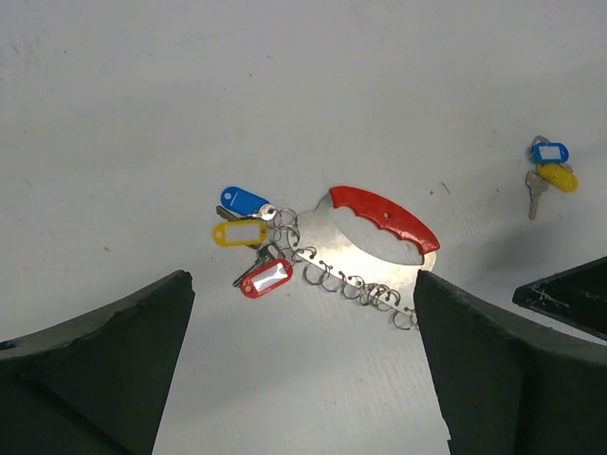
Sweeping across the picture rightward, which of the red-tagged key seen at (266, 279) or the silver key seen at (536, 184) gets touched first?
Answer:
The red-tagged key.
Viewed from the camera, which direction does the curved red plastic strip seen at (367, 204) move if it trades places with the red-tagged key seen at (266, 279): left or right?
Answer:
Left.
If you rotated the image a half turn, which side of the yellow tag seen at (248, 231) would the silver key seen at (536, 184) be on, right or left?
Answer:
Left.
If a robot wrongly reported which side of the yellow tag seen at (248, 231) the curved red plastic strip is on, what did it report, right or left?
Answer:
Left.
